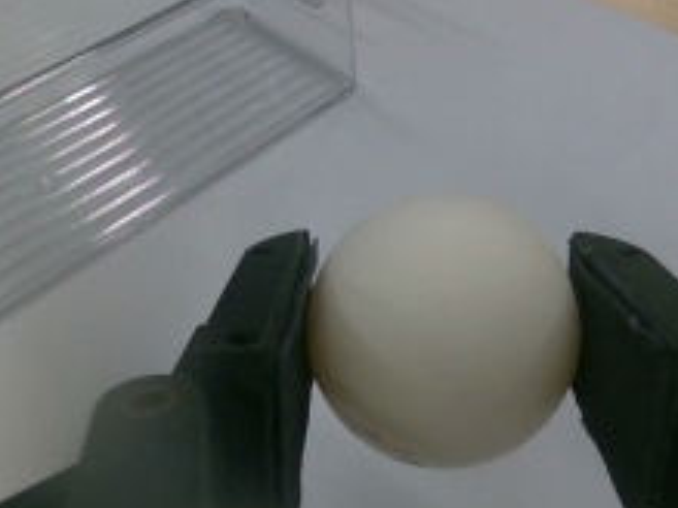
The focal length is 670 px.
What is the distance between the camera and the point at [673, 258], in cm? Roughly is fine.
Roughly 22 cm from the viewpoint.
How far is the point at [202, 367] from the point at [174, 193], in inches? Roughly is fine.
I'd say 7 in.
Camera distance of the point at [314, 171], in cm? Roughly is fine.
I'd estimate 26 cm.
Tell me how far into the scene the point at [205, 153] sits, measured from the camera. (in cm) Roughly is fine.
The depth is 27 cm.
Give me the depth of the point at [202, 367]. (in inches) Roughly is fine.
Maybe 3 in.
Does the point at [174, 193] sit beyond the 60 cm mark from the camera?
No
